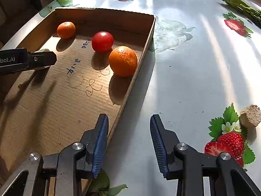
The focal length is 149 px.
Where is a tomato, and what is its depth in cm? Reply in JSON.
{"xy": [102, 41], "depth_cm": 19.1}
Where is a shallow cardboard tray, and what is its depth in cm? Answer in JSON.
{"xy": [53, 101], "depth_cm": 17.0}
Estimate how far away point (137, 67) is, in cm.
15.6
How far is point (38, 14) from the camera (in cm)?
26.9
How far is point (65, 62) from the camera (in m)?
0.204
